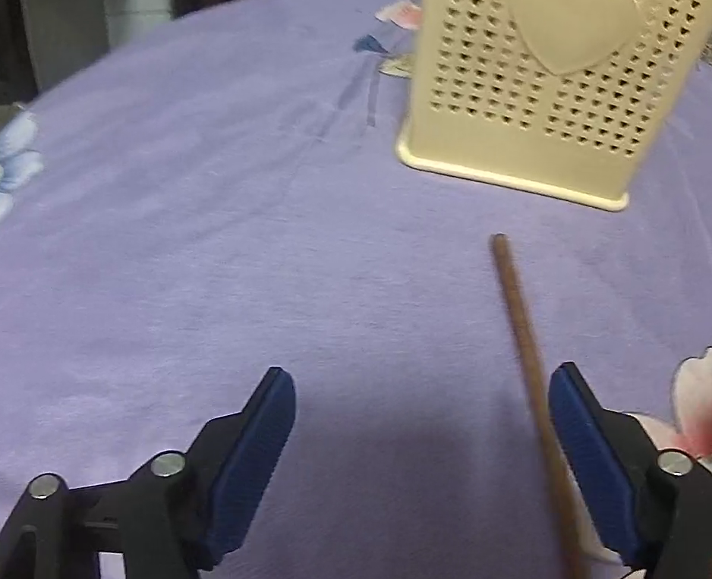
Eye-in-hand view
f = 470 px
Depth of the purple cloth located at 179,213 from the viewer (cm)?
20.8
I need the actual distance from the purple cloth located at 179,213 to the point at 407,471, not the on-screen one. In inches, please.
6.0
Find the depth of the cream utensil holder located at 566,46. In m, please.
0.164
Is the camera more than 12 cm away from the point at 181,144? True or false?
true
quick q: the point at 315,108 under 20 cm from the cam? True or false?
false
